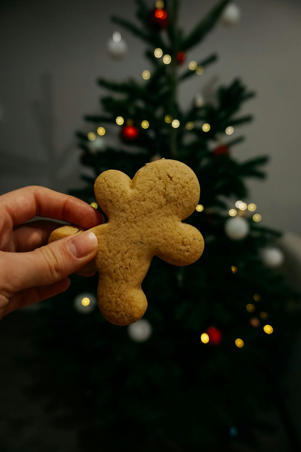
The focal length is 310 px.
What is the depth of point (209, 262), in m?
0.772
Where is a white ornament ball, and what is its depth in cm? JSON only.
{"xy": [117, 47], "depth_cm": 77.5}
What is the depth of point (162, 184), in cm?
40.3
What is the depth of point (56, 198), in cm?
53.2
